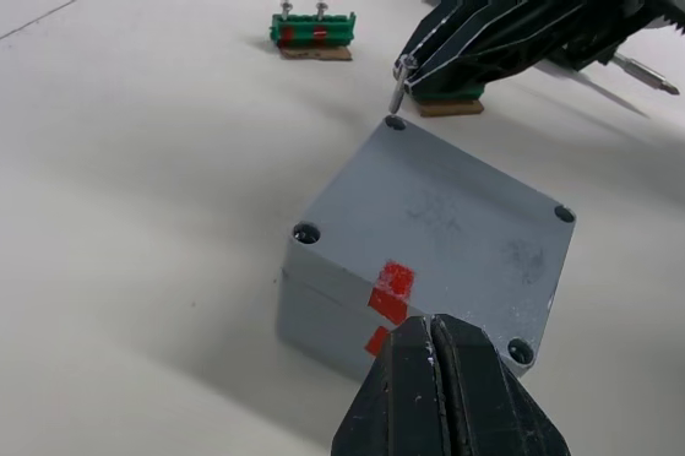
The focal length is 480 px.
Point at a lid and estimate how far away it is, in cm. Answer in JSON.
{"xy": [444, 239], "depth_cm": 14.4}
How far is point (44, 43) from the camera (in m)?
0.22
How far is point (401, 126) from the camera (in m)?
0.17
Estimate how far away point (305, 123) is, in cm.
23.5
